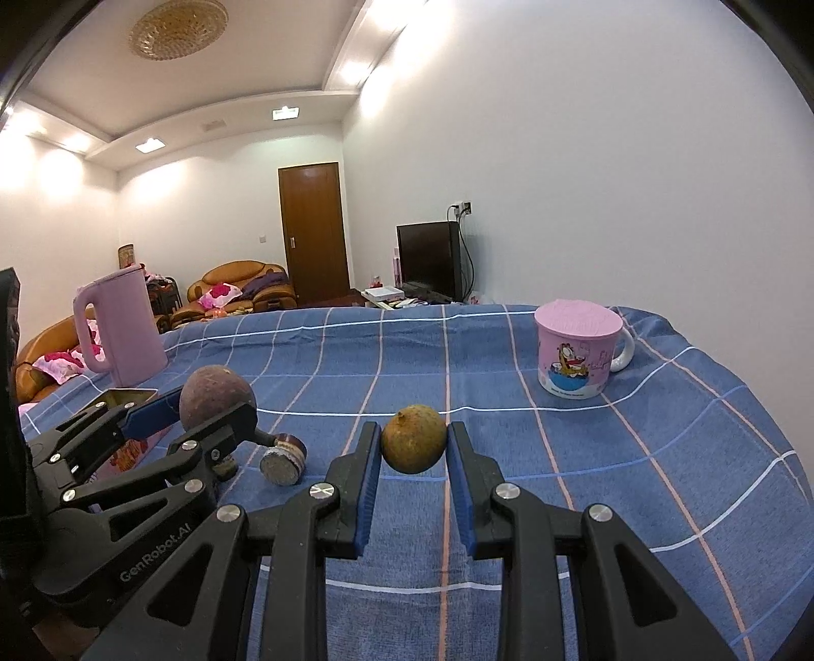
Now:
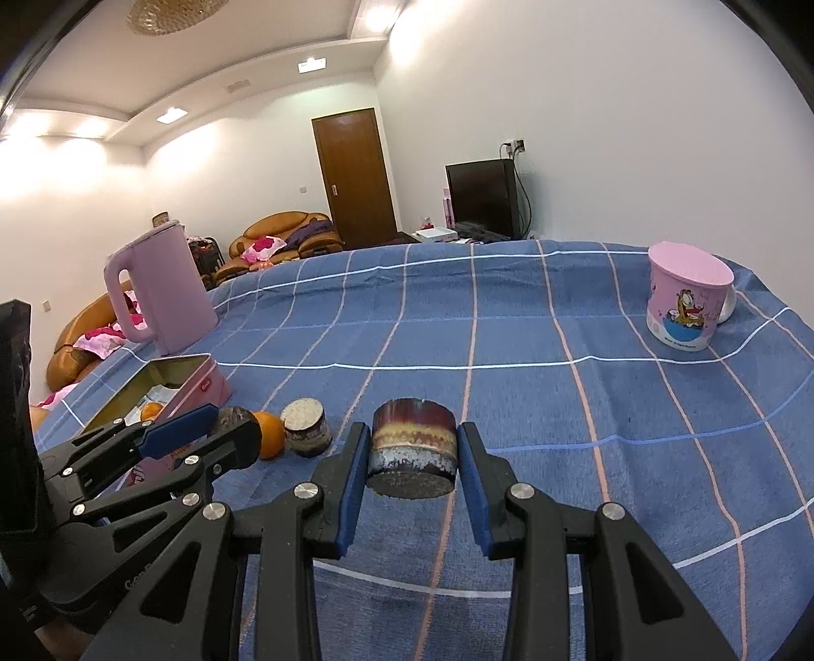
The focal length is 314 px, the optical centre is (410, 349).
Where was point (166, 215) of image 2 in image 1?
[131, 247]
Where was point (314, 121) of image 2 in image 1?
[281, 170]
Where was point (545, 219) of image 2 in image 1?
[487, 281]
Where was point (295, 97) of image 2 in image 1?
[265, 144]
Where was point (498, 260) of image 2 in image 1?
[403, 323]
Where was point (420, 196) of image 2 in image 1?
[374, 254]
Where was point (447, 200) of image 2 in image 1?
[397, 259]
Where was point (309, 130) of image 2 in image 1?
[275, 180]
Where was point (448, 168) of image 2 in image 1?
[399, 228]
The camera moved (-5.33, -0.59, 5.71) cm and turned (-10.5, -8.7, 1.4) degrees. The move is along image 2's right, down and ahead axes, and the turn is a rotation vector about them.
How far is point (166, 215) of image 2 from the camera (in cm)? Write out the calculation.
In image 1: (131, 247)
Lens distortion: too large to triangulate
Depth ~ 311.8 cm
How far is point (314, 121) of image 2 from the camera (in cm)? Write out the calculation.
In image 1: (281, 170)
Lens distortion: too large to triangulate
Depth ~ 327.4 cm
